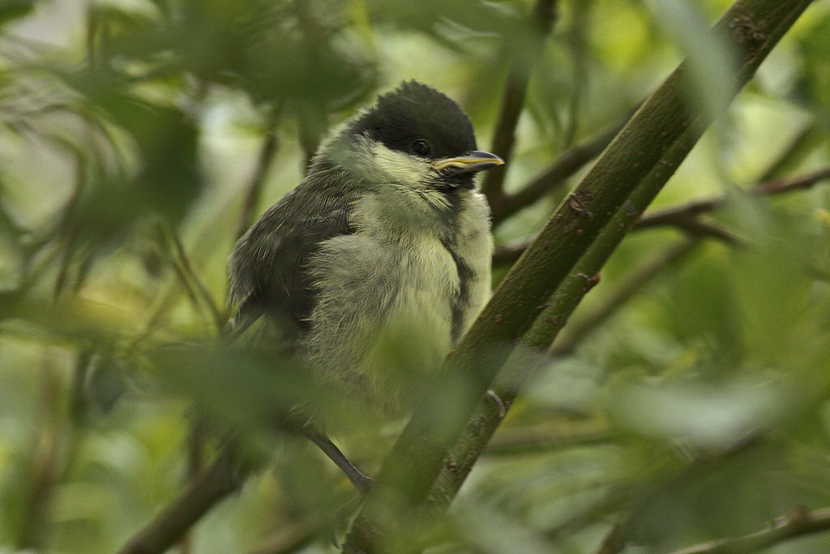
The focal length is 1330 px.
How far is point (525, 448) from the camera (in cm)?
28.1
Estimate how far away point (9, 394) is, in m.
0.291
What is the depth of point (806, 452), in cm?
21.9
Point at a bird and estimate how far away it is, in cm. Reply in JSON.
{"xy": [374, 250], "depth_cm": 26.2}
